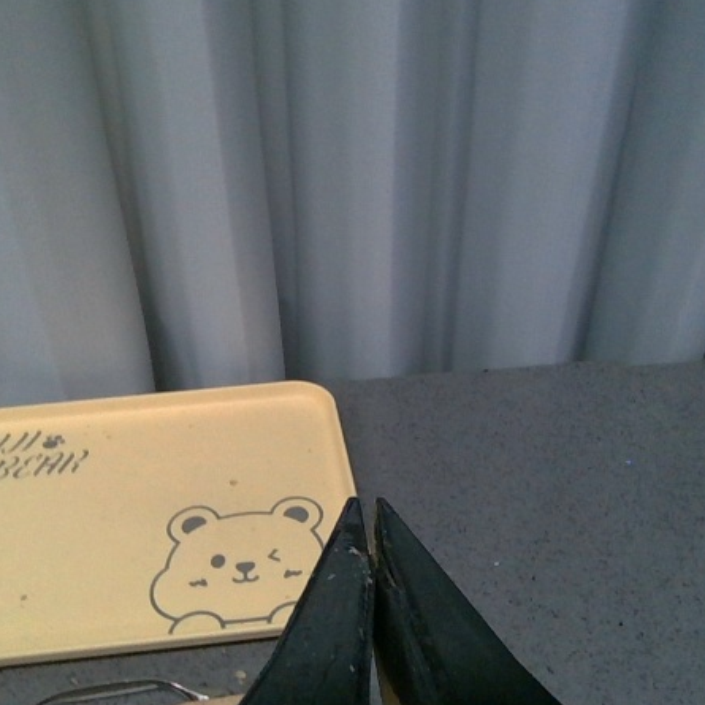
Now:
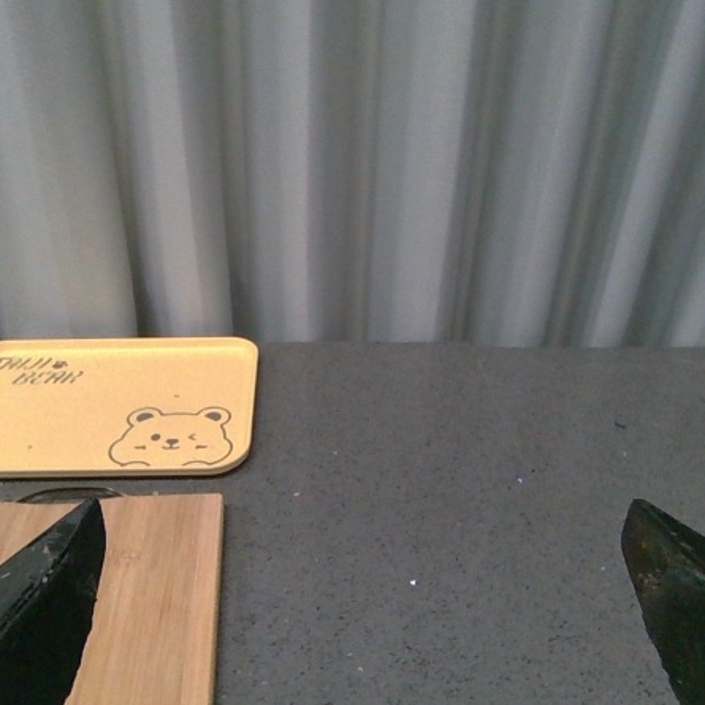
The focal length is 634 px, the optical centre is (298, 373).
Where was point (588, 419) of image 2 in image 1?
out of view
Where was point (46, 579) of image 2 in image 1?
on the gripper
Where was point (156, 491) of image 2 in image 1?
[241, 672]
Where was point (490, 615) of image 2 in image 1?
out of view
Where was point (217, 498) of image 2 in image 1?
hidden
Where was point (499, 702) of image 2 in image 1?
out of view
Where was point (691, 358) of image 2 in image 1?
out of view
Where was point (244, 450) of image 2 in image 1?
hidden
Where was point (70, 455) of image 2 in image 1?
[90, 608]
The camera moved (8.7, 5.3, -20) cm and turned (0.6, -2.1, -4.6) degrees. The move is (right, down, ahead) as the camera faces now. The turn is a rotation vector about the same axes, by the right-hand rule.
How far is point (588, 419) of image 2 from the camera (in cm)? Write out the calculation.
In image 1: out of view, so can't triangulate
Estimated depth ≈ 59.6 cm
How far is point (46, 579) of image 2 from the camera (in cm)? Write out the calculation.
In image 1: it moves with the camera, so can't triangulate
Estimated depth ≈ 8.0 cm
